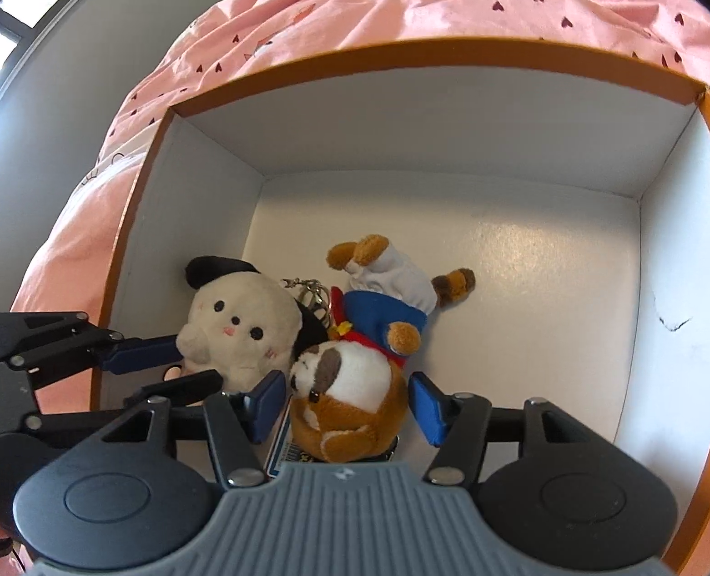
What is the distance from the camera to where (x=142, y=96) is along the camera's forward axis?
0.371 meters

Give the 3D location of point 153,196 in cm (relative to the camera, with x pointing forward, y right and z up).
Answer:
(18.3, -12.7, 5.9)

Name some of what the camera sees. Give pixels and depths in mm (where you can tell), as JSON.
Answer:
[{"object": "brown-and-white dog plush", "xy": [353, 378], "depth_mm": 127}, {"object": "metal keyring clasp", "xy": [312, 291]}]

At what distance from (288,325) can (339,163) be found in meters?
0.122

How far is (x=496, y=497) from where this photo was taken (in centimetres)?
4.9

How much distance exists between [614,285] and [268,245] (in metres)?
0.247

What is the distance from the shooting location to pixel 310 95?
157 mm

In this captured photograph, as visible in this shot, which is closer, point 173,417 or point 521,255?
point 173,417

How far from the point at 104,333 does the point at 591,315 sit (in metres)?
0.274

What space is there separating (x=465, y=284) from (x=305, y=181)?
5.88 inches

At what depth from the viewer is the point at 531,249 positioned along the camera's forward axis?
18.6 centimetres

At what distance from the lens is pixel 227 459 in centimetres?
6.1

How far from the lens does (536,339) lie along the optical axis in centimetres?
17.5

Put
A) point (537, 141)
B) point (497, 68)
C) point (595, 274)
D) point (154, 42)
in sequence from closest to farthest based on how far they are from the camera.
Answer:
point (497, 68) → point (537, 141) → point (595, 274) → point (154, 42)

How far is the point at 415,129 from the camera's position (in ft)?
0.560

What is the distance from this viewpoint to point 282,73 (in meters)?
0.141

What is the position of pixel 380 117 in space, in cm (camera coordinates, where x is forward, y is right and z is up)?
(16.7, 1.4, 9.2)

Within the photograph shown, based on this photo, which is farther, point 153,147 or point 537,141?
point 153,147
